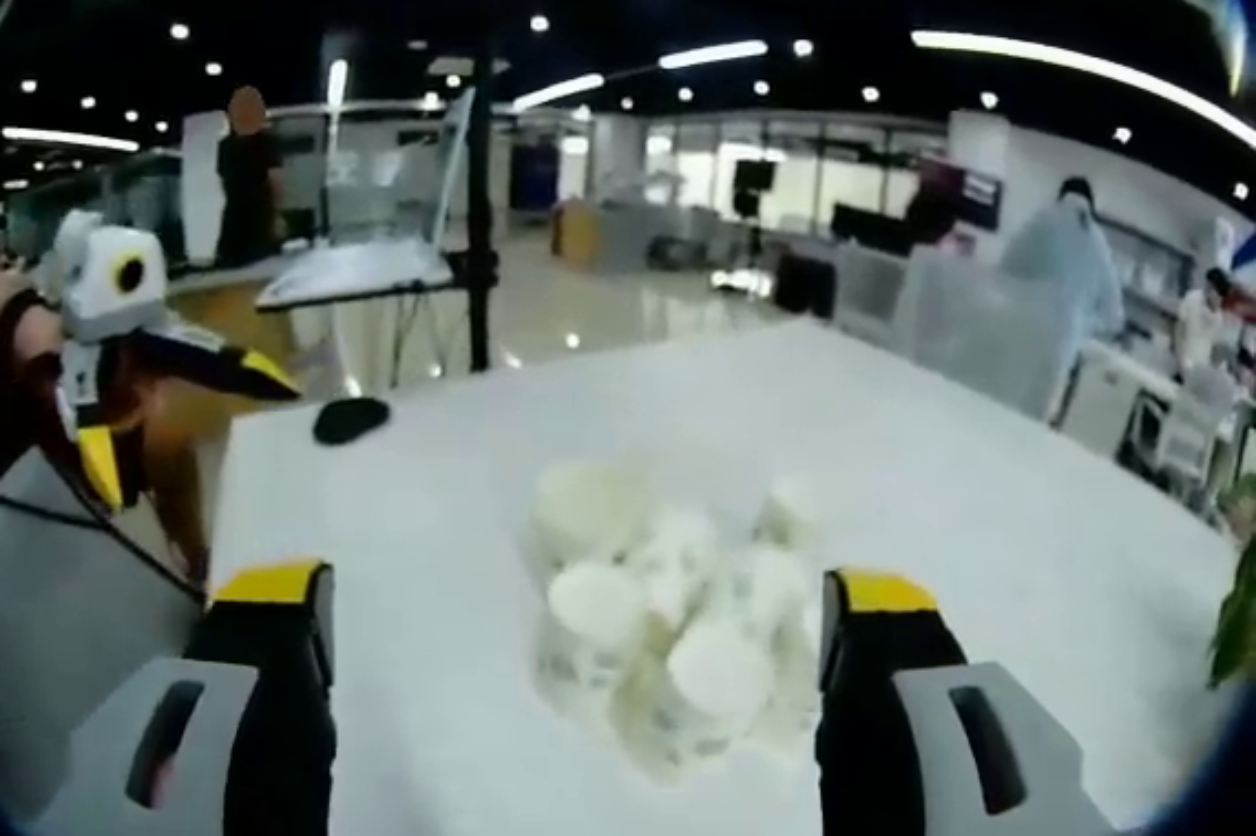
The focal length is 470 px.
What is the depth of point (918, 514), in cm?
38.5
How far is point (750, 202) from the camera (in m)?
4.320
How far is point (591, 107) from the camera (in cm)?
507.2
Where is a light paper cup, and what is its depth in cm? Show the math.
Location: (589, 507)
Edge pixels: (531, 526), (640, 526)
Size in pixels = 640 - 531 = 109 px
Real size: about 6.9 cm
Depth = focal length * real size / size in pixels = 470 * 6.9 / 109 = 29.8 cm
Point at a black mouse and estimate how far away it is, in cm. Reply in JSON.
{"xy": [343, 419], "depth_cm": 49.5}
